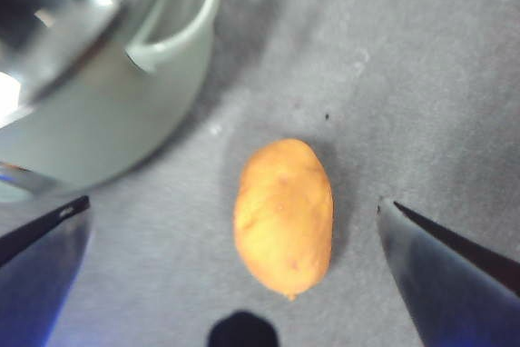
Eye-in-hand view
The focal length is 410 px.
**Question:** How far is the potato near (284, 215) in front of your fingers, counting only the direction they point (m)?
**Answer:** ~0.086 m

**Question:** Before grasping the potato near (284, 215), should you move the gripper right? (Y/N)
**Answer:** Y

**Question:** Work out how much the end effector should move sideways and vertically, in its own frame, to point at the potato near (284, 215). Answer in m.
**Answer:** right by 0.028 m, then down by 0.060 m

